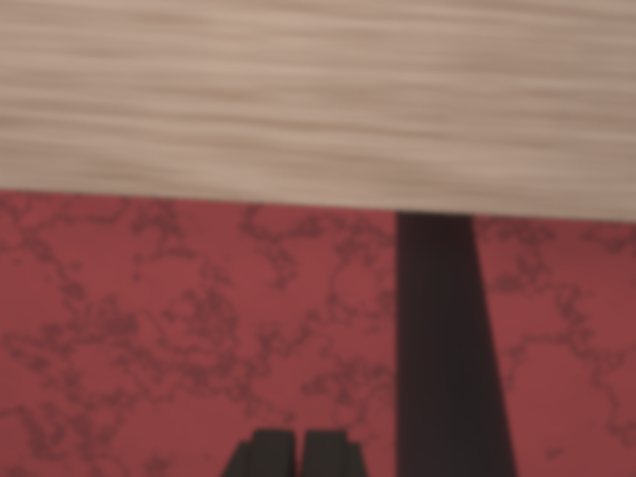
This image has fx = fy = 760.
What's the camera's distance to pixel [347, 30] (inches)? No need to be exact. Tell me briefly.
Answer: Close to 12 inches.
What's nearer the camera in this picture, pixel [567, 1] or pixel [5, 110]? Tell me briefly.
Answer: Pixel [567, 1], by the look of it.
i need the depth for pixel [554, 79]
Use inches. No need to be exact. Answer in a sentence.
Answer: It's about 12 inches away.
